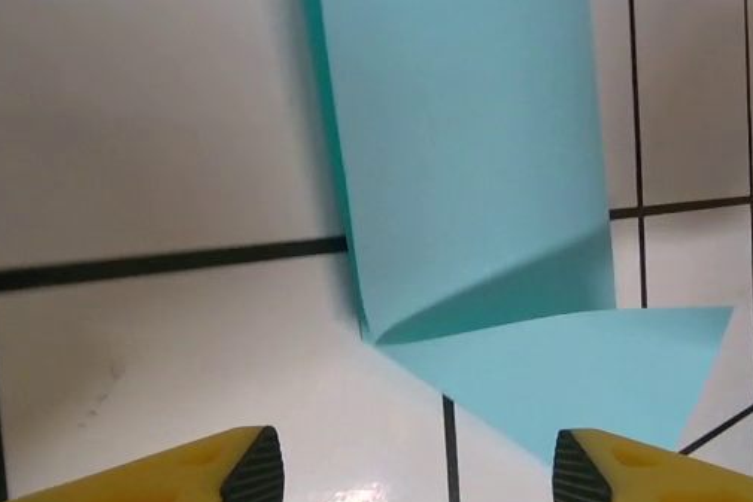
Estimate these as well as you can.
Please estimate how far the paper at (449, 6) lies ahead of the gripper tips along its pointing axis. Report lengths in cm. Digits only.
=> 9.9
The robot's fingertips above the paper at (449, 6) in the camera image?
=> no
